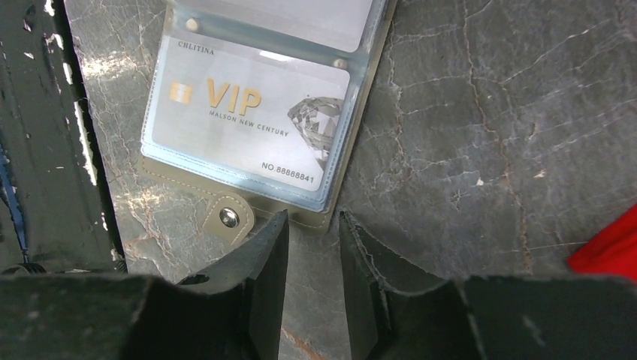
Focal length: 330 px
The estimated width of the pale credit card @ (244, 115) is 5.3 cm.
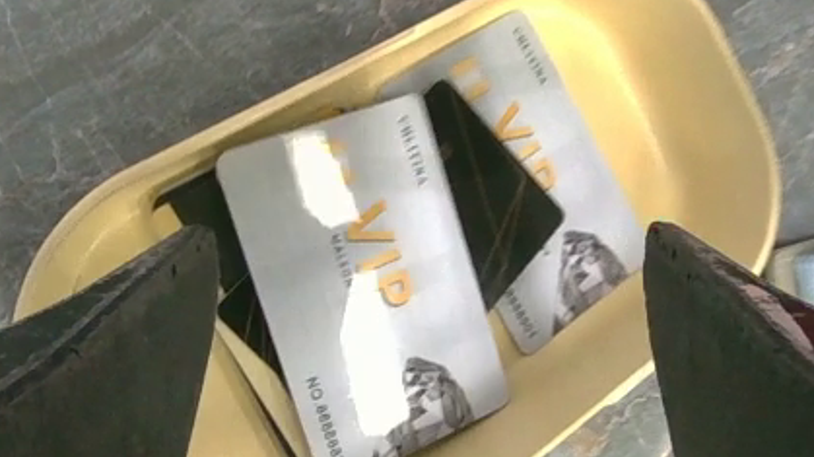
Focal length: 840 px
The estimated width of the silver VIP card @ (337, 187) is 5.5 cm.
